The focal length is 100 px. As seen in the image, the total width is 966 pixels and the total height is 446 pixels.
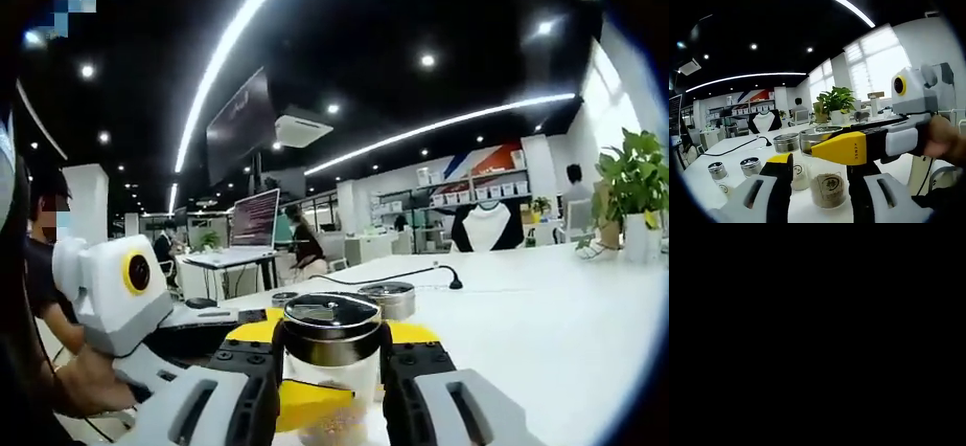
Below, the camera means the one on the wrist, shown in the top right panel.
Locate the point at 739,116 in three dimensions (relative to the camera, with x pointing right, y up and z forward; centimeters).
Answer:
(-398.1, -30.2, 357.6)

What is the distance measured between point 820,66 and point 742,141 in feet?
12.086

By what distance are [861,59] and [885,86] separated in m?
0.931

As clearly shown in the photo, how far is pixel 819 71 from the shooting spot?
3.699 meters

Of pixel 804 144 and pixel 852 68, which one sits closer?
pixel 804 144

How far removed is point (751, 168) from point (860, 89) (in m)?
2.617

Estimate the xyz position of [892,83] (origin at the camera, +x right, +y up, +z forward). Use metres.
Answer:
(0.111, 0.042, 0.115)

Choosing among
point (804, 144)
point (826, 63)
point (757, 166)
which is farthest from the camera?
point (826, 63)

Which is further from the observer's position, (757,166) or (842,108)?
(842,108)

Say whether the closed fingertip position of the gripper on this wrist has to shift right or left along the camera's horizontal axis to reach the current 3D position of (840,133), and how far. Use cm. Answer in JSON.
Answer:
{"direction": "right", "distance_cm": 2.3}

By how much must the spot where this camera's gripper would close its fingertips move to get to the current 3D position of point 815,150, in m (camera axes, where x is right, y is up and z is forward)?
(-0.002, 0.015, -0.044)

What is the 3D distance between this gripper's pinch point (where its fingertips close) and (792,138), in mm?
61

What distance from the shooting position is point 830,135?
0.093 m

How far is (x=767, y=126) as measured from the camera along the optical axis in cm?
106.5

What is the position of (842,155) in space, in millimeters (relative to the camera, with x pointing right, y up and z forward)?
(17, -35, 70)

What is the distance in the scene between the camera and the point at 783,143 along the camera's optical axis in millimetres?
156

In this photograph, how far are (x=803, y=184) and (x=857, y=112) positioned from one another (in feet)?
2.607

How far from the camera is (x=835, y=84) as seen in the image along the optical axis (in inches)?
120.58

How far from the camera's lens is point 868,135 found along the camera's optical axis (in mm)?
66

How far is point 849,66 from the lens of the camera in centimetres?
250.3

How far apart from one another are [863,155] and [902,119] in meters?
0.090

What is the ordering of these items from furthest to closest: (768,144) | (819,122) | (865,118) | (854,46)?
(854,46), (819,122), (865,118), (768,144)

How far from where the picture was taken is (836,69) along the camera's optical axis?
2900 millimetres

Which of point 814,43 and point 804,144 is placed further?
point 814,43

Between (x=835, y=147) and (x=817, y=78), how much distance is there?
4064mm

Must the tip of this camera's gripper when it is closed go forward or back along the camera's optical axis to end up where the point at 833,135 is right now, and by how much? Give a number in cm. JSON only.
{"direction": "back", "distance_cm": 3.0}

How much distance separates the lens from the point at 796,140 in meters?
0.168
